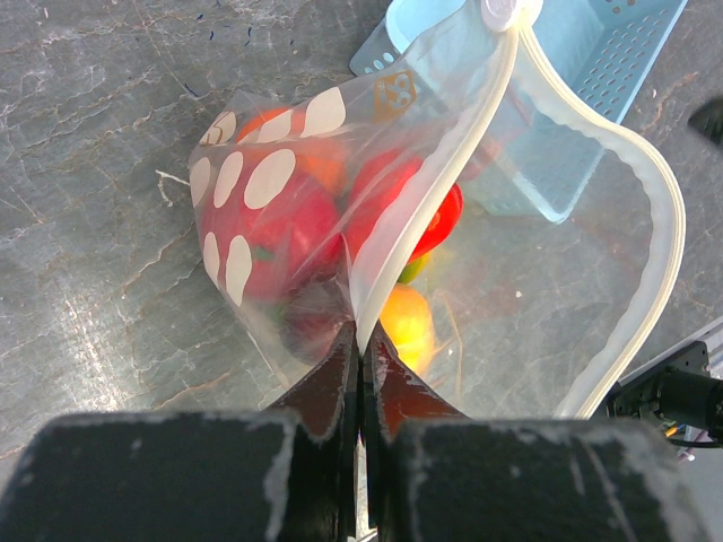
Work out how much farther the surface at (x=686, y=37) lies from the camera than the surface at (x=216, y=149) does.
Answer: 303mm
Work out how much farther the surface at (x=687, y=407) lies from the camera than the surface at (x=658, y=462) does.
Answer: 477mm
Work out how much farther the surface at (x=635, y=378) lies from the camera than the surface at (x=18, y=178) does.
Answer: 275mm
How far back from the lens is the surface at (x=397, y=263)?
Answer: 113mm
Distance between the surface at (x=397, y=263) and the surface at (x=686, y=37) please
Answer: 668mm
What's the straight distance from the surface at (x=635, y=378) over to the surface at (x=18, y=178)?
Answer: 634mm
